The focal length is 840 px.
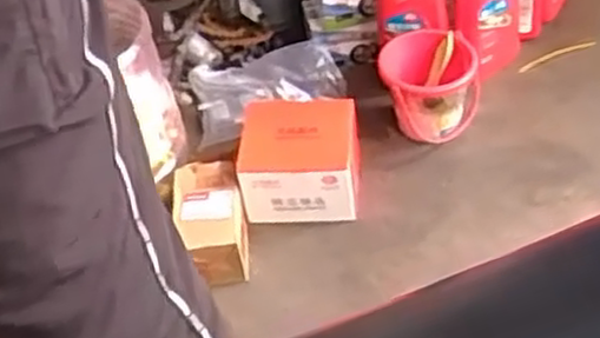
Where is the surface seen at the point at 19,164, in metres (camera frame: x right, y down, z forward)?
(-0.151, -0.003, 0.474)

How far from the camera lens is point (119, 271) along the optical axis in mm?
573

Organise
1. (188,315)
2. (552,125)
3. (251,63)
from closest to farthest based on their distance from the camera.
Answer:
1. (188,315)
2. (552,125)
3. (251,63)

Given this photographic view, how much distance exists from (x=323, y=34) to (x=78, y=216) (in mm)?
948

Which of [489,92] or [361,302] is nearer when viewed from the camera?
[361,302]

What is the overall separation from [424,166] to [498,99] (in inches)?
6.76

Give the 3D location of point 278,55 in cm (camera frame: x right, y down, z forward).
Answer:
(-3.6, -19.4, 144.1)

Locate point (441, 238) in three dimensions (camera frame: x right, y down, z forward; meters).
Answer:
(0.200, 0.099, 1.179)

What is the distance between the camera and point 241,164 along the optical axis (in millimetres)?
1228

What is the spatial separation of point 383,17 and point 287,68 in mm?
204

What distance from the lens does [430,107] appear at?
50.16 inches

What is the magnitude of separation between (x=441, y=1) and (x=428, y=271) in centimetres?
45.8

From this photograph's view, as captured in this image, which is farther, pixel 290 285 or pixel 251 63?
pixel 251 63

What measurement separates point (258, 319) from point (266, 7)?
57.0cm

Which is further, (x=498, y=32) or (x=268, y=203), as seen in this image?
(x=498, y=32)

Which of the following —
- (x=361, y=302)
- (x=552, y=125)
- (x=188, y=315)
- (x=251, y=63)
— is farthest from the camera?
(x=251, y=63)

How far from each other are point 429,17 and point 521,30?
0.636ft

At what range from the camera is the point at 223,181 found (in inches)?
48.69

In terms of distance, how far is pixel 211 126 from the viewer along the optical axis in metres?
1.433

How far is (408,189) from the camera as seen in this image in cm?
133.6

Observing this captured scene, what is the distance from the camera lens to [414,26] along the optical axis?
4.386 feet

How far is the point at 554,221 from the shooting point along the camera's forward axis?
45.34 inches

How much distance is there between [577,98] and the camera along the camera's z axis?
4.368ft
